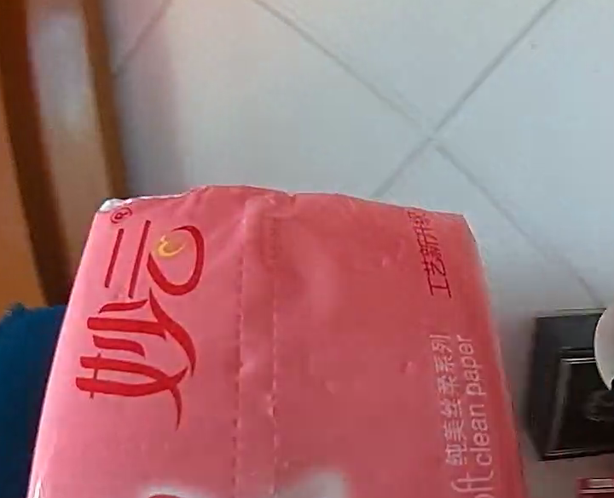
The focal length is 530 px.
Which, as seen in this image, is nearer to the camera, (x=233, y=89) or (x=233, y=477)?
(x=233, y=477)

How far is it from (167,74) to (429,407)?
70.7 cm

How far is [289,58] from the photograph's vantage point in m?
0.67

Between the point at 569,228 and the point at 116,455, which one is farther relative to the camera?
the point at 569,228

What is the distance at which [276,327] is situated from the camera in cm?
9.1

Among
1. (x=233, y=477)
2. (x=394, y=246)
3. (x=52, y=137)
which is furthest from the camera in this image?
(x=52, y=137)

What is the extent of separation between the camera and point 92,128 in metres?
0.63

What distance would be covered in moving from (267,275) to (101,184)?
2.029 feet

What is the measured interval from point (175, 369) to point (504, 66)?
0.68 meters

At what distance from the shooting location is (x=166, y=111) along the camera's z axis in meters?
0.71

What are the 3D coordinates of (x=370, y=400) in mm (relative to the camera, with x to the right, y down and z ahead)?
(11, 25, 84)

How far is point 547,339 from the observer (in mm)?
655

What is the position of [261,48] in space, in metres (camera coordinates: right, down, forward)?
(-0.058, -0.273, 0.675)

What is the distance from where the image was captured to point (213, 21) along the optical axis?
670mm

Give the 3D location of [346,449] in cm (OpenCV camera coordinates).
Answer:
(0.7, 3.1, 7.8)

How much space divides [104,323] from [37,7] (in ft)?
2.23

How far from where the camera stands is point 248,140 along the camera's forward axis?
713mm

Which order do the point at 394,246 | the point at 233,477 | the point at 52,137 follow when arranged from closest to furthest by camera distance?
the point at 233,477, the point at 394,246, the point at 52,137

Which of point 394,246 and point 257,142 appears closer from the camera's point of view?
point 394,246

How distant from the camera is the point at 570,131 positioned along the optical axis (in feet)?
2.13

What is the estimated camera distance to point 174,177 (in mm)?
740

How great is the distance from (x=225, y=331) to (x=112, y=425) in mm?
25

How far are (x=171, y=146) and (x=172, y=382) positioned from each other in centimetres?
68.8
